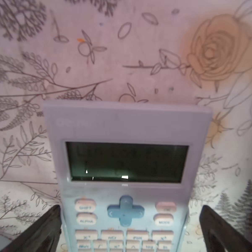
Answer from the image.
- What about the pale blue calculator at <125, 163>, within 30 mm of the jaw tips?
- no
